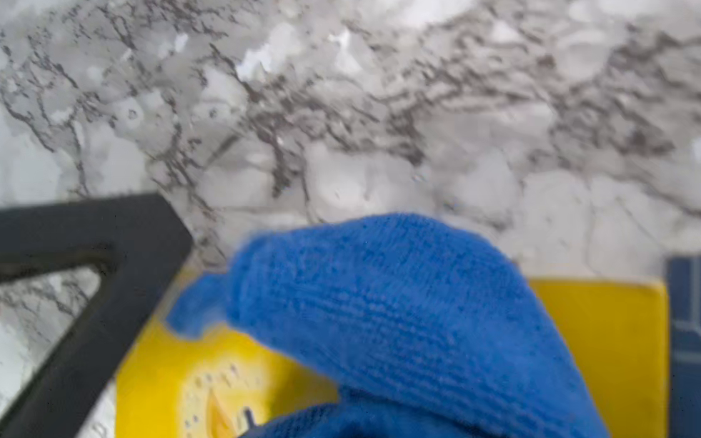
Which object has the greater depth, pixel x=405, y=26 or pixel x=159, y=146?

Farther: pixel x=159, y=146

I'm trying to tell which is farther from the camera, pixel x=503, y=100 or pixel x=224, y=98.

The farther one is pixel x=224, y=98.

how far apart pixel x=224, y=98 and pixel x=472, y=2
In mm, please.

73 millimeters

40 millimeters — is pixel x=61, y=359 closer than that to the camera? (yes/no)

No

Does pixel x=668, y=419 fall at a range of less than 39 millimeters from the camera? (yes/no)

No

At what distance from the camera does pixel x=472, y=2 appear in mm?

Roughly 114 millimeters.

